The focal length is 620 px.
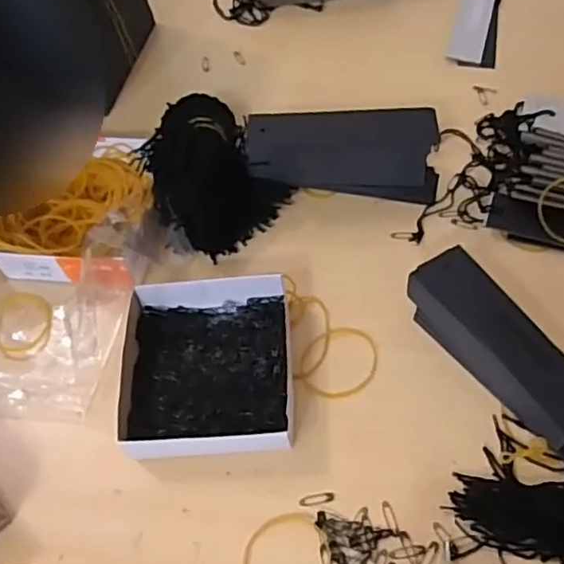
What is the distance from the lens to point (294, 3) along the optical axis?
1.912ft

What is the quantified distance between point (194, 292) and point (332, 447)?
13.0cm

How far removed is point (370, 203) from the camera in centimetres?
45.2

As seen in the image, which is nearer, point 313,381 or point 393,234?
point 313,381

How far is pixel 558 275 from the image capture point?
0.398 m

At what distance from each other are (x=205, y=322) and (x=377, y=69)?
0.903ft

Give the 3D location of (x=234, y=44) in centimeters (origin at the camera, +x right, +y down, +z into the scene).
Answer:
(-4.1, -21.1, 56.5)

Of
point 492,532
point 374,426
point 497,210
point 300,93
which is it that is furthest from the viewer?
point 300,93

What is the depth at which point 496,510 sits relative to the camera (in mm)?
321

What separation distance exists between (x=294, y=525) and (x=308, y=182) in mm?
237

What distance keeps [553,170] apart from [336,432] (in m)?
0.233

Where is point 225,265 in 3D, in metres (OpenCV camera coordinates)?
(-0.039, -0.011, 0.434)

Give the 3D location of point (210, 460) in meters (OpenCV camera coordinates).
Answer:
(-0.041, 0.103, 0.358)

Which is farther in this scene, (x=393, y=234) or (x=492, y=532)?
(x=393, y=234)

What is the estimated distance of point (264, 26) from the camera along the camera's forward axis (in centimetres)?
57.4

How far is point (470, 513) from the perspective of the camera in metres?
0.322

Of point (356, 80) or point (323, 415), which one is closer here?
point (323, 415)

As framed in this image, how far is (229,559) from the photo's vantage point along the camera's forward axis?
32.7cm

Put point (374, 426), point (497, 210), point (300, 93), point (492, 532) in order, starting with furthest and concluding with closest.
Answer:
point (300, 93)
point (497, 210)
point (374, 426)
point (492, 532)

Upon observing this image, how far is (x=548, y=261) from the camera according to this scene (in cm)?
40.4

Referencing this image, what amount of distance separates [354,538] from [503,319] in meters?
0.146

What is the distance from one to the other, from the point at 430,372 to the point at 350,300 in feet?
0.236

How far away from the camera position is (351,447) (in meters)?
0.355
